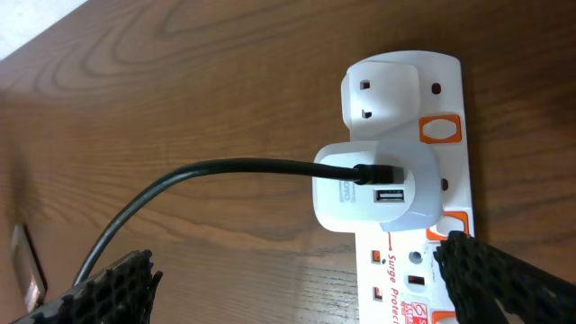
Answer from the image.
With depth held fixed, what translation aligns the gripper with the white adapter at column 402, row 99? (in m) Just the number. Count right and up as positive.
[0.068, 0.033]
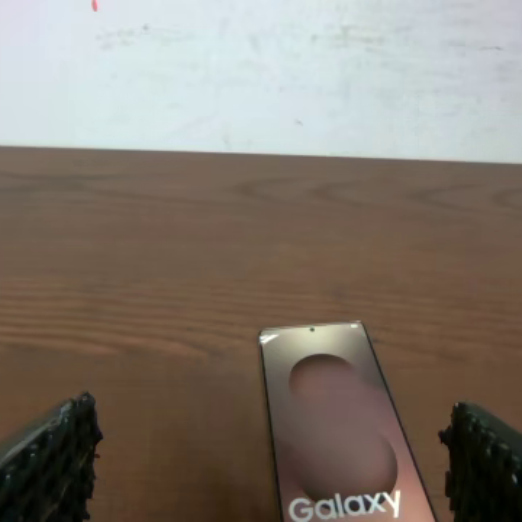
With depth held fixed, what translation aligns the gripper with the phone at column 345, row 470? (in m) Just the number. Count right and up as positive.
[0.033, -0.137]
